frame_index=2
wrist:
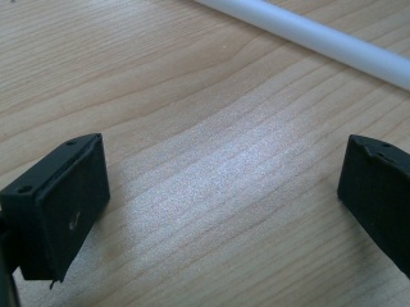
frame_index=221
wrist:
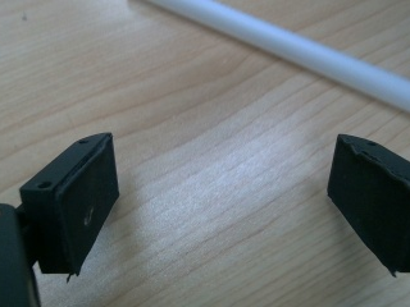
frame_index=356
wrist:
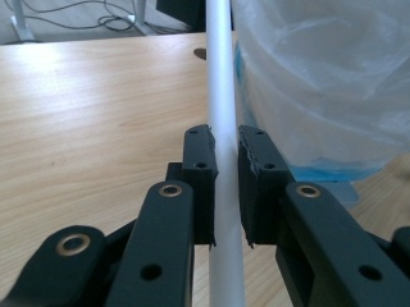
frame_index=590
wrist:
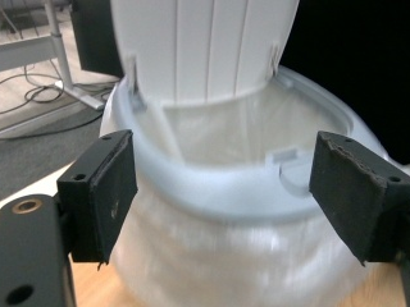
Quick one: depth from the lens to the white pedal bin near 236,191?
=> 0.153 m
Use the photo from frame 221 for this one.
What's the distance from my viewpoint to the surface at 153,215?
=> 0.104 m
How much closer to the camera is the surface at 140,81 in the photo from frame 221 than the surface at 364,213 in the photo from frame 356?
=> 0.181 m
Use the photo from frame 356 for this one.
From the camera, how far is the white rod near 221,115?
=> 0.103 m
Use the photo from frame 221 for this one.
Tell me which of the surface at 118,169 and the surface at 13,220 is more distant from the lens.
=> The surface at 118,169
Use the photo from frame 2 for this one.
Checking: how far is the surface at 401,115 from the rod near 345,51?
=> 0.037 m
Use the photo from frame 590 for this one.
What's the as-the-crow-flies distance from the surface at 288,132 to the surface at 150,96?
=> 0.144 m
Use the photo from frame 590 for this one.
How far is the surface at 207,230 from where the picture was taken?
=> 0.151 m
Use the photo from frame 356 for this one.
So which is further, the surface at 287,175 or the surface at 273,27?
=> The surface at 273,27
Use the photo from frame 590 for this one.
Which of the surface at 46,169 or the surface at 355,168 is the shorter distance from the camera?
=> The surface at 355,168
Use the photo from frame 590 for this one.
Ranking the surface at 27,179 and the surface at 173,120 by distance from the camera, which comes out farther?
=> The surface at 27,179
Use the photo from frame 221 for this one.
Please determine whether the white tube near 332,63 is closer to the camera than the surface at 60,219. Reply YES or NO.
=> NO
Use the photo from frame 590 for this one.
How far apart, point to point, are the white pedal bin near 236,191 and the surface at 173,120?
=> 0.141 m
